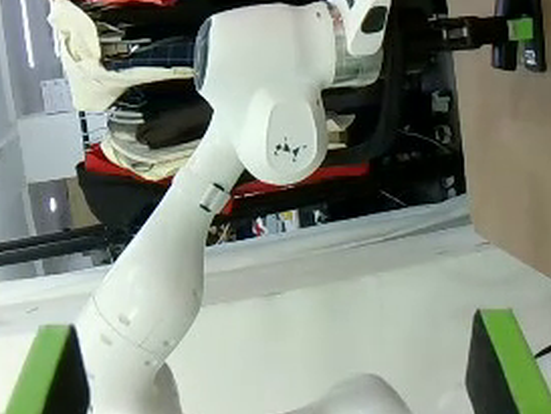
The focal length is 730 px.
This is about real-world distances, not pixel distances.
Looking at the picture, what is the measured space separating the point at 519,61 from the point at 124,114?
1.364 m

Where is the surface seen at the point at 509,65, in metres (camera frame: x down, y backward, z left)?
(-0.150, -0.757, -0.255)

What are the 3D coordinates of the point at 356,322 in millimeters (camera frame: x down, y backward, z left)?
(330, -2069, -229)

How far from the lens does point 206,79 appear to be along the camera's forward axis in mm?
671

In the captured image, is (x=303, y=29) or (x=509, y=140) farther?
(x=509, y=140)

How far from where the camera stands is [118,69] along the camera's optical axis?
1.850 m

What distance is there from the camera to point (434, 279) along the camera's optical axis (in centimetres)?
207.8

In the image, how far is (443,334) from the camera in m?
2.113

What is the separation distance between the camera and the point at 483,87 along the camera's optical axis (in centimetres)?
91.3

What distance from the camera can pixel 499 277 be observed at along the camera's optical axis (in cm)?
210.2

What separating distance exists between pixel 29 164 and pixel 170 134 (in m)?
3.851

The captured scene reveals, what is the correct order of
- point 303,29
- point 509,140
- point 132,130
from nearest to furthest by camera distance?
1. point 303,29
2. point 509,140
3. point 132,130

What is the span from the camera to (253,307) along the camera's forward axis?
79.42 inches

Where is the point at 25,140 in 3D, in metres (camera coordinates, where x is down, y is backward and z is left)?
(-0.478, -5.303, 1.892)

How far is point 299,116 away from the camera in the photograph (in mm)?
665

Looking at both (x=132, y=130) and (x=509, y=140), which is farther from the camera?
(x=132, y=130)

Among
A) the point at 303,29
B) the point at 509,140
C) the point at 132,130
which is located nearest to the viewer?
the point at 303,29

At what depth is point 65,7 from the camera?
180.2cm

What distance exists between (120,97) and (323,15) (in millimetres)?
1383

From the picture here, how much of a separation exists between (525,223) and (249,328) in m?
1.249

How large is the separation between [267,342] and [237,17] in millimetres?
1483

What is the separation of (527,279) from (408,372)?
1.479 feet
